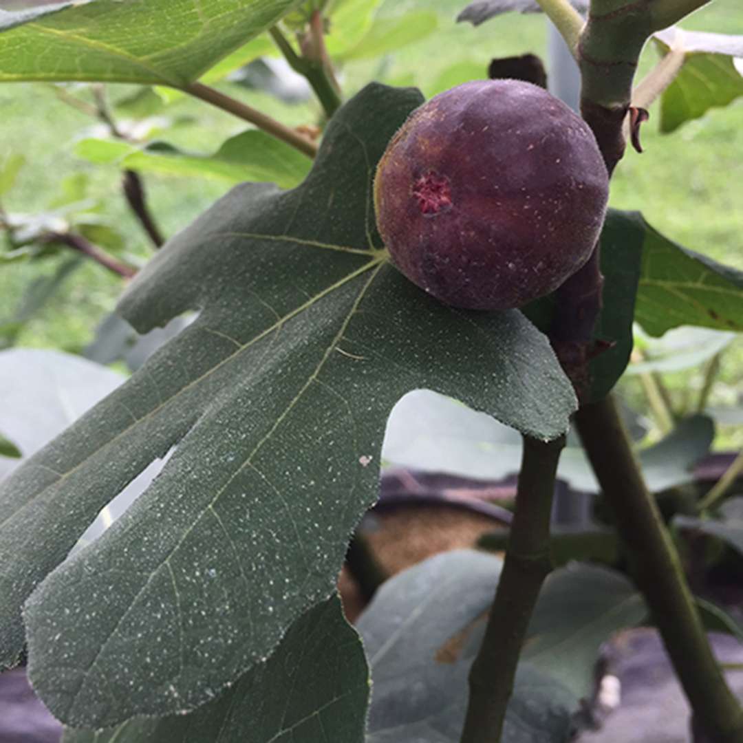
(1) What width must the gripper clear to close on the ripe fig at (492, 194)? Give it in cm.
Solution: 4.3 cm
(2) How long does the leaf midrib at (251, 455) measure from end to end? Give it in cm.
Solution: 10.4 cm
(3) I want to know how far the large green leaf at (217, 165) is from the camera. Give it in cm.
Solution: 41.2 cm
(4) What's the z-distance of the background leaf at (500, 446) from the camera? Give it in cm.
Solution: 49.6 cm
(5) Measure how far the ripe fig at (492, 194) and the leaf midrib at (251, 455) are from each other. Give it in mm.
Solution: 65 mm
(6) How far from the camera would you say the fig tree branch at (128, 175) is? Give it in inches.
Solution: 22.5 in
